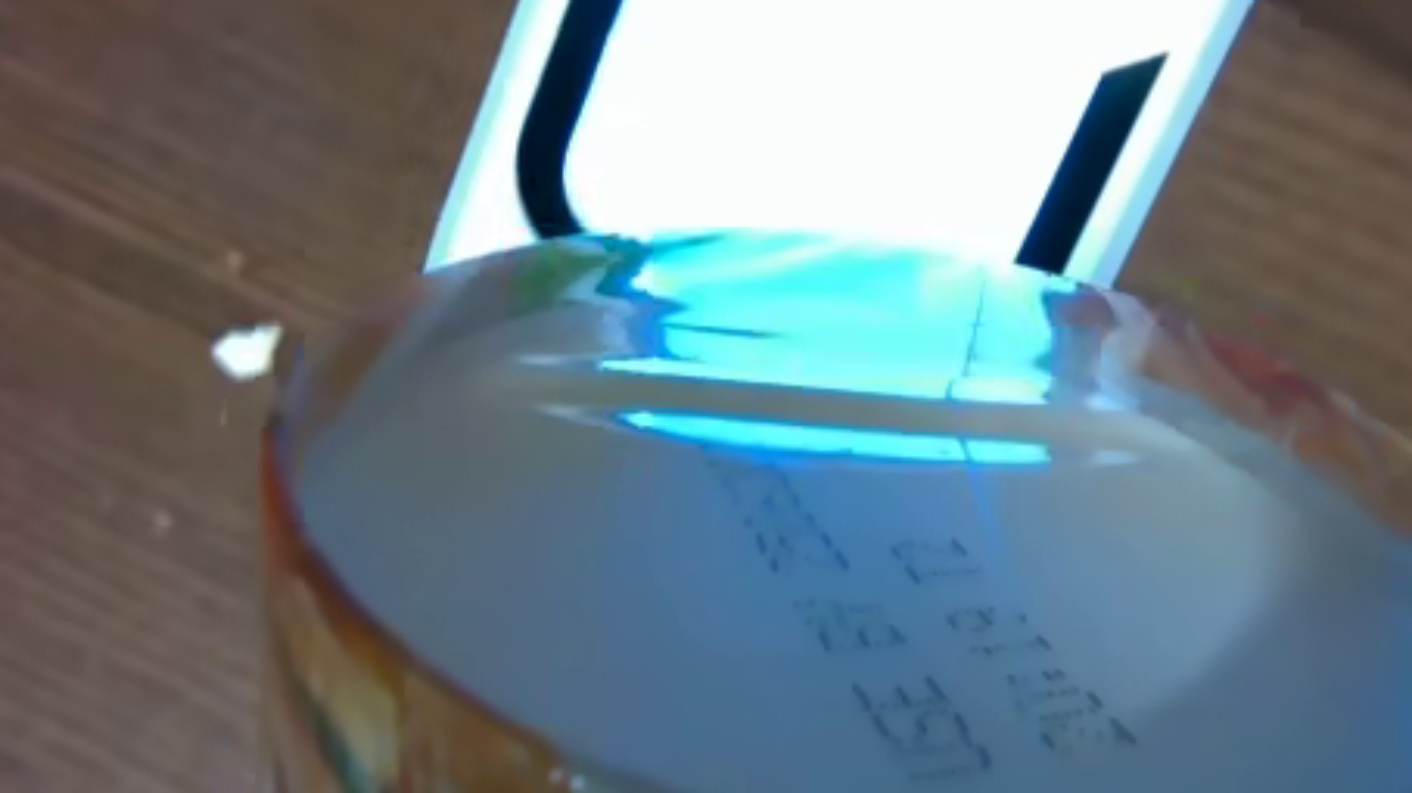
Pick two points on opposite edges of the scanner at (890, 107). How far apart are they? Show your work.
Physical span ~ 9.4 cm
Opposite edges: (480, 107), (1198, 107)
Apparent span = 1198 - 480 = 718 px
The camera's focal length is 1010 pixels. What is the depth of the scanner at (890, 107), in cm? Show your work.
Depth = focal length * physical span / apparent span = 1010 * 9.4 / 718 = 13.2 cm
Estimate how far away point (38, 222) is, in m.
0.195
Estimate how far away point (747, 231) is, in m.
0.131
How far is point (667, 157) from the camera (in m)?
0.133
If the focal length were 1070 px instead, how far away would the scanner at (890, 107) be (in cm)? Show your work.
Depth = focal length * physical span / apparent span = 1070 * 9.4 / 718 = 14.0 cm
